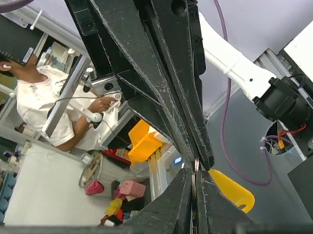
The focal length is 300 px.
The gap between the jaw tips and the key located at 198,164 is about 0.006 m.
